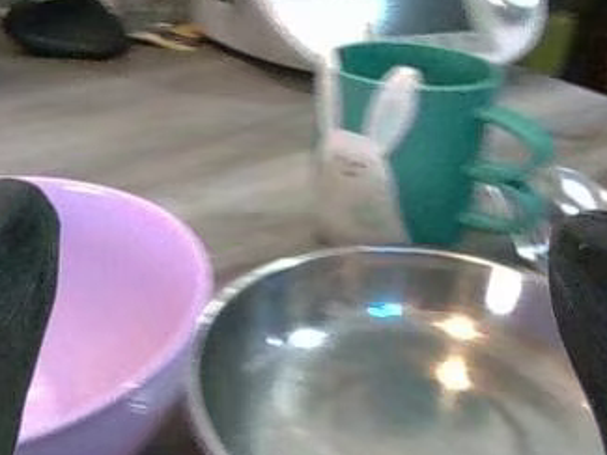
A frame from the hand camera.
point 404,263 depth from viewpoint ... 30 cm.
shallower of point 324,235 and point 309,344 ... Point 309,344.
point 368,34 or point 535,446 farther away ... Point 368,34.
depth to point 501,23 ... 63 cm.
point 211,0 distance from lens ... 64 cm.
